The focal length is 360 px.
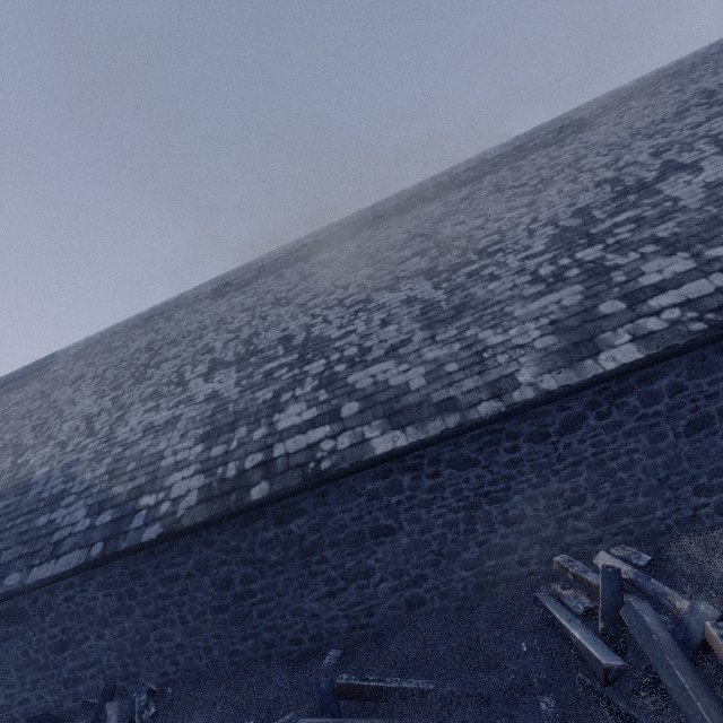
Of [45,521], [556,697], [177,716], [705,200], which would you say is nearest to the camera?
[556,697]

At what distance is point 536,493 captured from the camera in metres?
5.30

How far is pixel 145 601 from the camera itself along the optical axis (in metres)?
6.21

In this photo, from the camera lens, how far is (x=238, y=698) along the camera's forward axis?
534 centimetres

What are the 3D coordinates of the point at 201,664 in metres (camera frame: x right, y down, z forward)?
(-2.70, 5.12, 6.10)

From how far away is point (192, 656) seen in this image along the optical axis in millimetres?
6121

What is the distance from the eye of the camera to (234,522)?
5969 millimetres

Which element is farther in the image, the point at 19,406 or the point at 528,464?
the point at 19,406

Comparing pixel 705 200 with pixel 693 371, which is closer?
pixel 693 371

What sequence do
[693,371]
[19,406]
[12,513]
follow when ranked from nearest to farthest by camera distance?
1. [693,371]
2. [12,513]
3. [19,406]

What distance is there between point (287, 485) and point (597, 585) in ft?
14.3

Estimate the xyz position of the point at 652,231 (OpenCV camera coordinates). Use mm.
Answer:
(5158, -2314, 6410)

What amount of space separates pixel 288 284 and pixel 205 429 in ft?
16.8

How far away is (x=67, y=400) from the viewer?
1059 centimetres

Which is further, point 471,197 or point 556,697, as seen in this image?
point 471,197

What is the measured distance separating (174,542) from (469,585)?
15.9 ft

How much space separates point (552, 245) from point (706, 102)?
20.1ft

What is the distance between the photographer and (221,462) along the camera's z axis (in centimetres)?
653

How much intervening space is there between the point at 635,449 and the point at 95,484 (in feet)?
32.0

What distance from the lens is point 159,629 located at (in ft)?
20.3

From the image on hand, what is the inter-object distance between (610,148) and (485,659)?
36.3 ft

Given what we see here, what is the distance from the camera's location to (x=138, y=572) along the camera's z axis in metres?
6.21

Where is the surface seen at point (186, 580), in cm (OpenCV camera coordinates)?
(-294, 368, 609)
